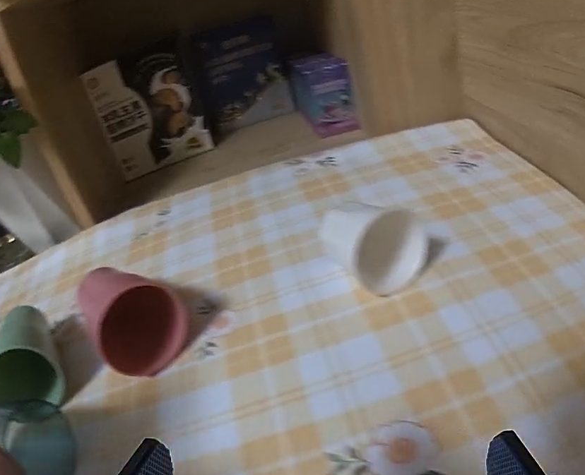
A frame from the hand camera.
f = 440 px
What depth does the camera see the wooden shelf located at x=193, y=39 at, in inches?
It's about 28.3 inches away.
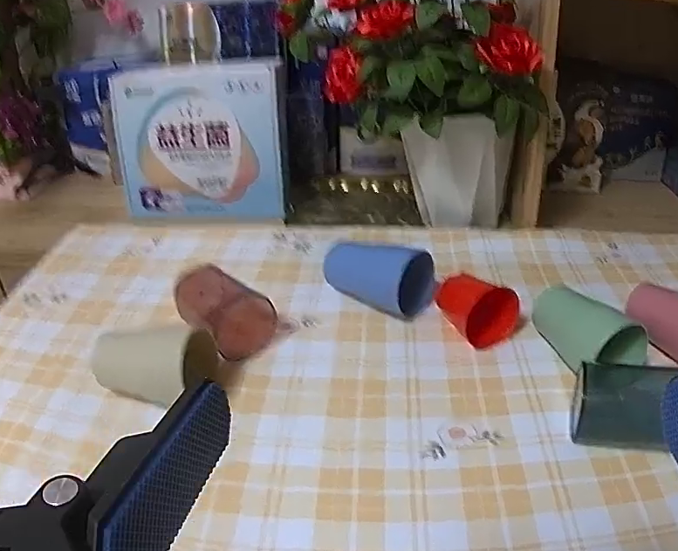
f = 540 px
What depth does the camera see the teal cup located at x=620, y=402 at, in inches?
It's about 13.9 inches away.
